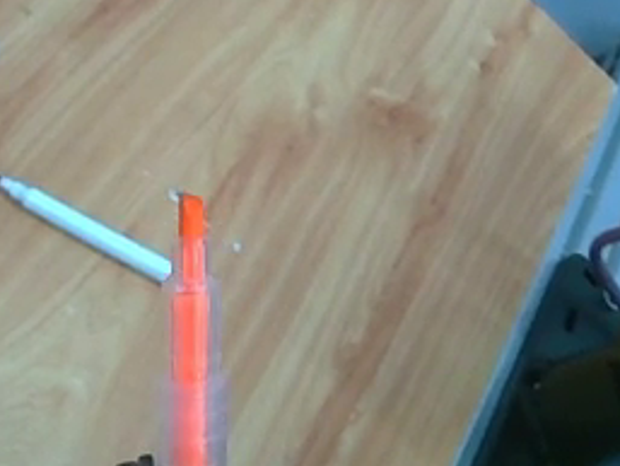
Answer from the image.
### Say whether point (587, 95) is located less than 30 centimetres from the camera that shot this. True or false?
false

### So how far away from us is point (22, 47) in this picture? Roughly is fine. Say it as you would aloud.
forty centimetres

### Tell me if point (240, 457) is beyond 70 centimetres from the camera. True or false?
false

### Which object lies further away from the lens, point (244, 13) or point (102, 264)?
point (244, 13)

### Along the viewing direction, how far away is point (174, 184)? Roughly is fine. Say it as you would aloud.
forty-two centimetres

### Depth of point (471, 414) from the viewer? Roughly is fine. Say it as you would aloud.
forty-seven centimetres

